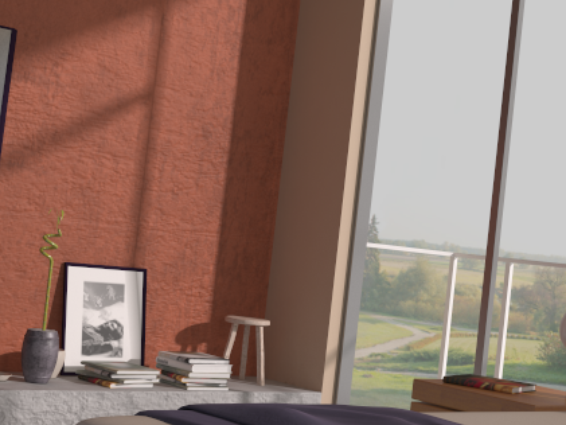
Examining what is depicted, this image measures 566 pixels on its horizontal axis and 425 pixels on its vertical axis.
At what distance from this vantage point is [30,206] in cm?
592

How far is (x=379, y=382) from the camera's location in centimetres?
2311

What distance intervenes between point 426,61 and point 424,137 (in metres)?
1.51

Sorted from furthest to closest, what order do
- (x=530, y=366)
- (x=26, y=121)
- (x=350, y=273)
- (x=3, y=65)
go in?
1. (x=530, y=366)
2. (x=350, y=273)
3. (x=26, y=121)
4. (x=3, y=65)

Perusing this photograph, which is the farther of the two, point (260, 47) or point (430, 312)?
point (430, 312)

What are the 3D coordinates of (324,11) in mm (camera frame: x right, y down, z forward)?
(234, -1120, 6636)

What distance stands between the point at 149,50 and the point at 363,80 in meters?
1.14

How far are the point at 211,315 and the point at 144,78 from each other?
52.6 inches

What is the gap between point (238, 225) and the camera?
6.65m

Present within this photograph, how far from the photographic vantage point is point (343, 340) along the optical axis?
6.35 metres

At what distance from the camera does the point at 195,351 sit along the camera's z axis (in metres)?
6.52

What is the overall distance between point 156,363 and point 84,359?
0.36 meters

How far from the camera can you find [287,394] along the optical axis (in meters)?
6.17

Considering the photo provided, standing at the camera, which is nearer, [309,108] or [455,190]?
[309,108]

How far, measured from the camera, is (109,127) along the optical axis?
6.15 metres

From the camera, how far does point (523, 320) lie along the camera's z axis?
23.0 m

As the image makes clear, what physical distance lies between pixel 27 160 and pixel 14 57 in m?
0.50

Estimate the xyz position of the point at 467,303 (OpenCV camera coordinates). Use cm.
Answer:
(359, 177, 2308)

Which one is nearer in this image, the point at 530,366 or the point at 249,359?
the point at 249,359

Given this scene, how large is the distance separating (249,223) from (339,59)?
104cm

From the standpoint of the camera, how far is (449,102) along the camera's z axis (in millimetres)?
23219

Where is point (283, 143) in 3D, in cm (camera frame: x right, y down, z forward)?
(0, -39, 680)

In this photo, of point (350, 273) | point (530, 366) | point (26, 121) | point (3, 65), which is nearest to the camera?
point (3, 65)
